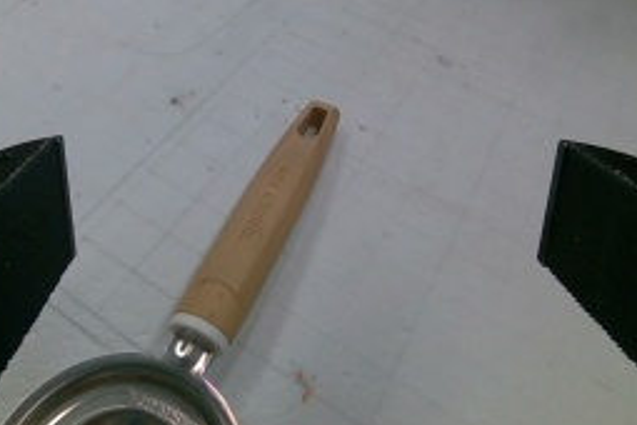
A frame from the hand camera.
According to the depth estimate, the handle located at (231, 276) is 18 centimetres from the camera.
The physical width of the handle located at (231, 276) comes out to 2 centimetres.
